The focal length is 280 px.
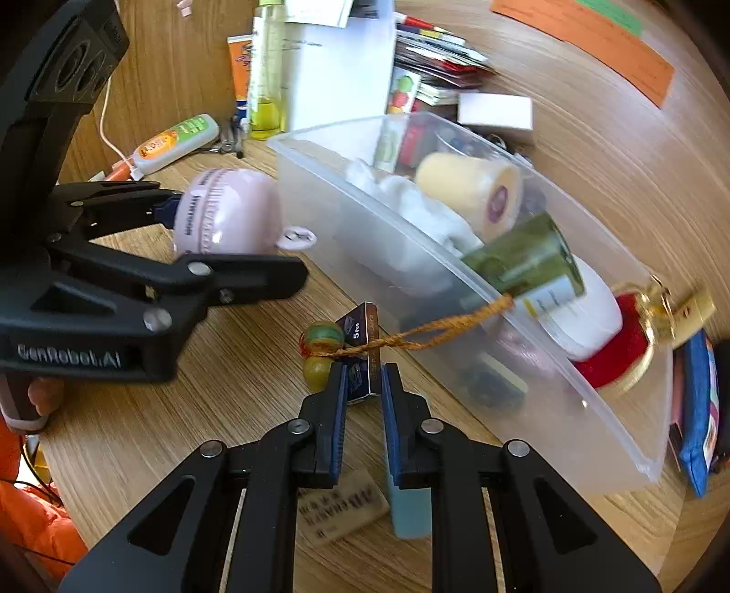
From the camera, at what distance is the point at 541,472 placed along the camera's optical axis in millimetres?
52

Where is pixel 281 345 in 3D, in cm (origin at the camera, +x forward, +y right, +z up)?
(14.7, -4.3, -2.3)

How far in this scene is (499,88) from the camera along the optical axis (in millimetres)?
219

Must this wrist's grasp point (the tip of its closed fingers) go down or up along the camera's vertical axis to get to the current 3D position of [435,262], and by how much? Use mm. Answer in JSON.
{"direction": "up", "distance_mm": 51}

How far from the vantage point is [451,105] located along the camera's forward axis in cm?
21.1

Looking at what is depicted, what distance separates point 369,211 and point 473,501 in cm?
10.4

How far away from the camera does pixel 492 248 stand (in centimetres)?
11.0

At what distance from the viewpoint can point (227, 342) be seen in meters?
0.143

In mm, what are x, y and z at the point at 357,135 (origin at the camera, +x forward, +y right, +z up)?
(175, -2, 118)

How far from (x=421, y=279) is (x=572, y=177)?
27.6 cm

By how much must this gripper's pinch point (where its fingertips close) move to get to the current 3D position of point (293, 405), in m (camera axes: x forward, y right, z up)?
(0.000, -0.034, -0.014)

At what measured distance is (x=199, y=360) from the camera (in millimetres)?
133

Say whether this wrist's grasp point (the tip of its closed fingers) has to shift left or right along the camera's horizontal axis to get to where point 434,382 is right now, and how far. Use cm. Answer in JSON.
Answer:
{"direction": "right", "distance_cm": 3.9}

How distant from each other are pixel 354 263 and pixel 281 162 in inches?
2.79

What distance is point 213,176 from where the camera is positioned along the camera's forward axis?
0.101 m

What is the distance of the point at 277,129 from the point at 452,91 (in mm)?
205

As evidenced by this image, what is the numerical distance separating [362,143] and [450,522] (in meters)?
0.216

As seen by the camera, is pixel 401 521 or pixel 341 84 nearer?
pixel 401 521

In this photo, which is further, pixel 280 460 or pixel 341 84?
pixel 341 84

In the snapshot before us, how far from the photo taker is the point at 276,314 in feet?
0.518

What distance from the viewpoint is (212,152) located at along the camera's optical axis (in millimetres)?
256

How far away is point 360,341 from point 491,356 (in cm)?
5.8

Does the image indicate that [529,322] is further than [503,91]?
No

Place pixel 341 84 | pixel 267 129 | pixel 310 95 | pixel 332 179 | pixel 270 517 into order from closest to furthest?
pixel 270 517 < pixel 332 179 < pixel 341 84 < pixel 310 95 < pixel 267 129

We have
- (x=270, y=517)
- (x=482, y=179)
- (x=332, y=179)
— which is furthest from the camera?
(x=482, y=179)

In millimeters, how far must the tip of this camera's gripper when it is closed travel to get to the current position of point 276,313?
65

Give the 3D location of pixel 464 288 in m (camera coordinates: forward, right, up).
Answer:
(0.094, 0.036, 0.005)
